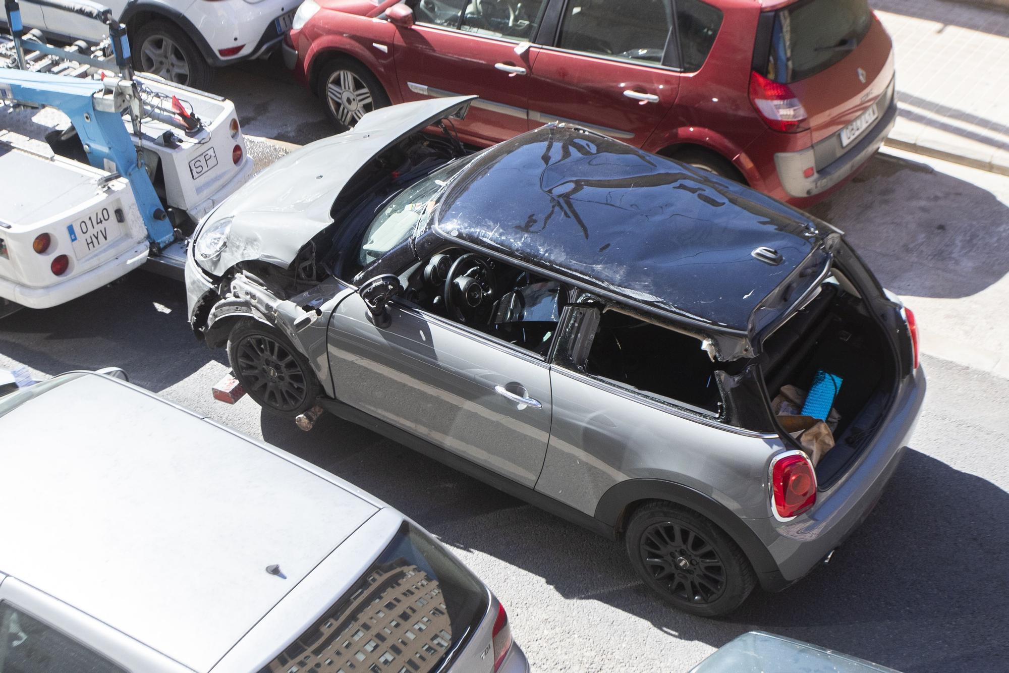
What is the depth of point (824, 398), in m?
4.203
